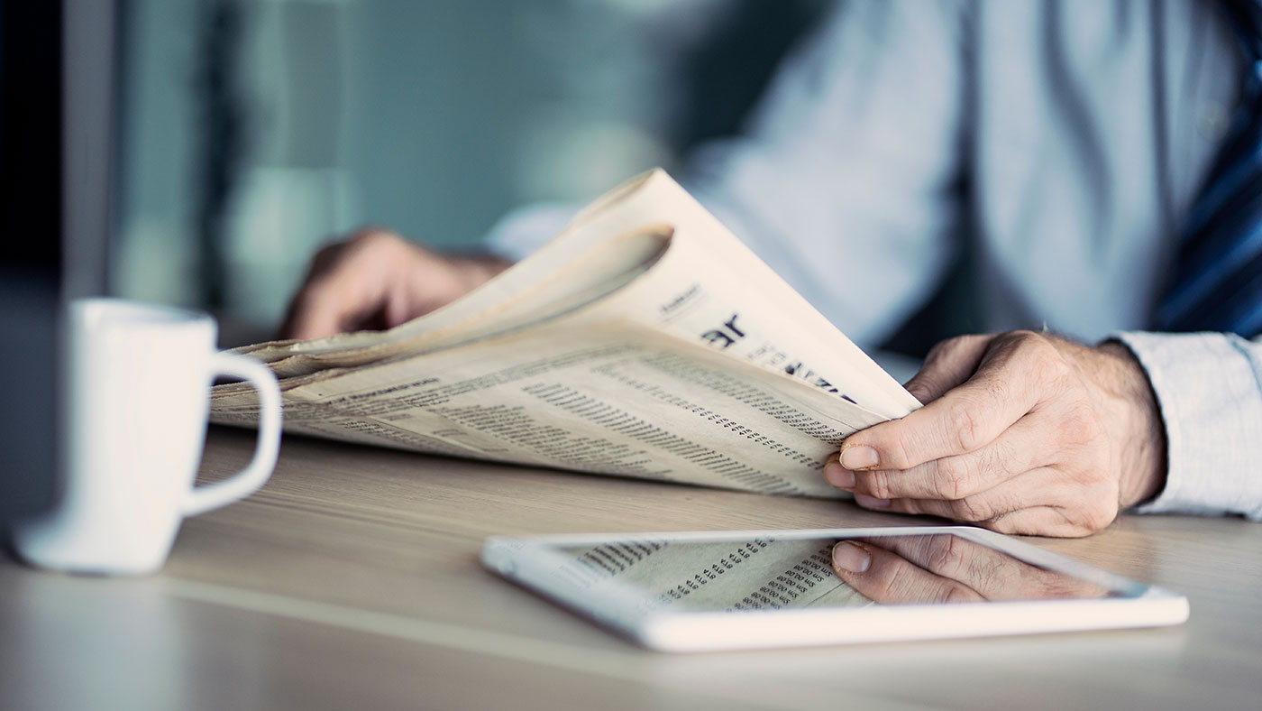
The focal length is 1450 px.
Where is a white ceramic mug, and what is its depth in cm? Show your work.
Location: (141, 437)
Opposite edges: (92, 571), (186, 311)
Apparent size = √((186 - 92)² + (571 - 311)²) = 276 px
Physical size ≈ 9.7 cm
Depth = focal length · physical size / apparent size = 1450 · 9.7 / 276 = 51.0 cm
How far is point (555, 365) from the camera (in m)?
0.633
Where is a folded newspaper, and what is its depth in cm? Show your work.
Location: (605, 363)
Opposite edges: (216, 388), (898, 383)
Apparent size = √((898 - 216)² + (388 - 383)²) = 682 px
Physical size ≈ 30.2 cm
Depth = focal length · physical size / apparent size = 1450 · 30.2 / 682 = 64.2 cm
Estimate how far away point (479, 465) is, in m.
0.782
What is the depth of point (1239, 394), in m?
0.837
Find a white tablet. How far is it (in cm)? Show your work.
Location: (820, 593)
Opposite edges: (488, 567), (1184, 597)
Apparent size = √((1184 - 488)² + (597 - 567)²) = 697 px
Physical size ≈ 26.5 cm
Depth = focal length · physical size / apparent size = 1450 · 26.5 / 697 = 55.1 cm
